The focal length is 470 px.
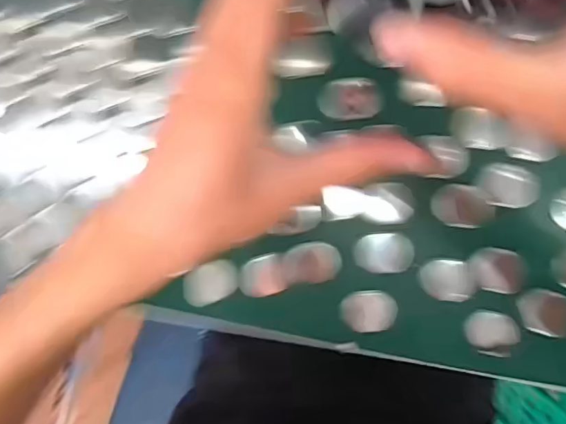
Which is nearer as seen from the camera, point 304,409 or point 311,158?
point 311,158

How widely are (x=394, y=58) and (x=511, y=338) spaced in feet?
0.89

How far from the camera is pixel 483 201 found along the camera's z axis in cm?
36.2

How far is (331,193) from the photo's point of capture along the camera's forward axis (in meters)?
0.36

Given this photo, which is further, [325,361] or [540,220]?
[325,361]

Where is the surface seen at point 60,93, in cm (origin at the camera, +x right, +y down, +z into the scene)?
(-17.1, -9.1, 34.9)

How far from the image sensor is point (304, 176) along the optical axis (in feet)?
0.62

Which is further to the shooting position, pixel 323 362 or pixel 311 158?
pixel 323 362

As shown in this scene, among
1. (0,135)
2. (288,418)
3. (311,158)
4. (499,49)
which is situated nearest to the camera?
(499,49)

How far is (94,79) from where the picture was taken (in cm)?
35.2

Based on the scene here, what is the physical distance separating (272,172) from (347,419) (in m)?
0.39

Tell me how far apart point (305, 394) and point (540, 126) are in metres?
0.41

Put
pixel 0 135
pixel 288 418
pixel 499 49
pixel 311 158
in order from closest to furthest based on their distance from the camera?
pixel 499 49
pixel 311 158
pixel 0 135
pixel 288 418

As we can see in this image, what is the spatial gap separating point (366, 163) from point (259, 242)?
0.599 ft

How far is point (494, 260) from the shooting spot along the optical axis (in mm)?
361

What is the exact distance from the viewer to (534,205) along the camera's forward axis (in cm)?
35.9

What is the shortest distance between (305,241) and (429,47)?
0.22 metres

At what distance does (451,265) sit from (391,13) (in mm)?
235

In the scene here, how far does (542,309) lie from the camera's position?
0.36 m

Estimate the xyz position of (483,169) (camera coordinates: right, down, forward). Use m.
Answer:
(0.146, -0.031, 0.358)

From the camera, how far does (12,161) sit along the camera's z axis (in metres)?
0.35

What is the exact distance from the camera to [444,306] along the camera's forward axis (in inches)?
14.15

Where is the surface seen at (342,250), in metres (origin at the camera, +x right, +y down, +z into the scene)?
(0.044, 0.028, 0.358)
